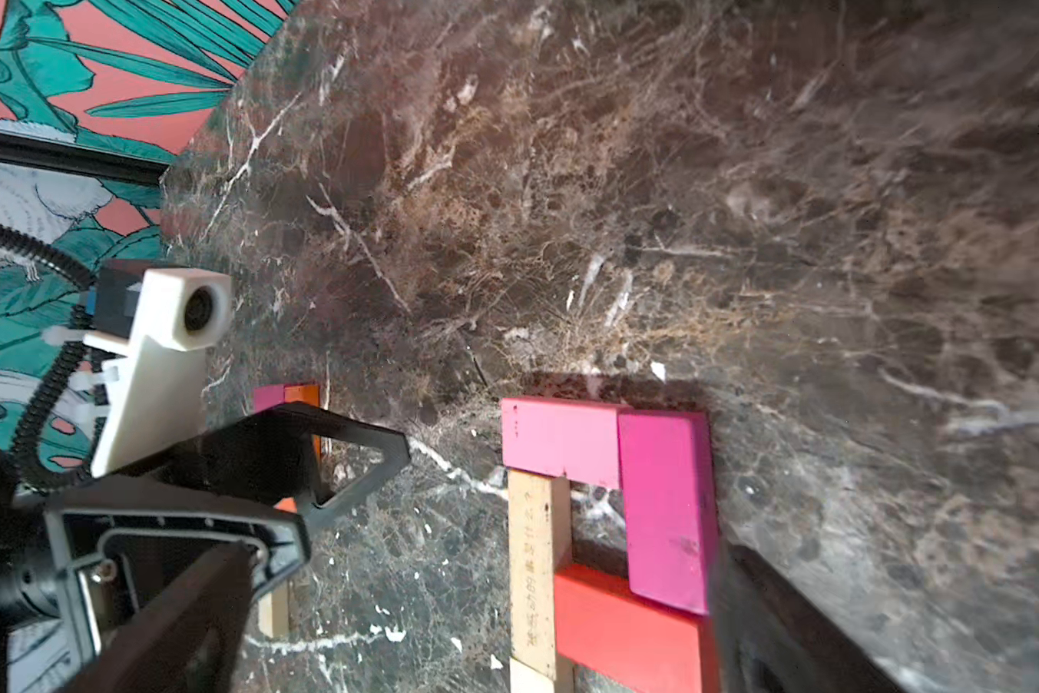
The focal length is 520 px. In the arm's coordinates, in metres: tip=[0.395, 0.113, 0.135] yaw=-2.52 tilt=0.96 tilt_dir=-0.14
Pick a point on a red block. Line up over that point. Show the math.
Red block: at (630, 639)
Where the gripper would land: (733, 469)
Gap right in the image ≈ -0.035 m
Gap up in the image ≈ -0.059 m
Image right, in the arm's axes = (cos(yaw), sin(yaw)) = (cos(-2.52), sin(-2.52)) = (-0.813, -0.582)
Image up, in the arm's axes = (-sin(yaw), cos(yaw)) = (0.582, -0.813)
Move = gap right * image right + gap up * image up = -0.035 * (-0.813, -0.582) + (-0.059) * (0.582, -0.813) = (-0.006, 0.068) m
Target = tip + move = (0.395, 0.113) + (-0.006, 0.068) = (0.389, 0.181) m
Length of the move = sqrt((-0.006)^2 + 0.068^2) = 0.068 m
Lined up to begin with (within 0.02 m)? 0.068 >= 0.02, so no
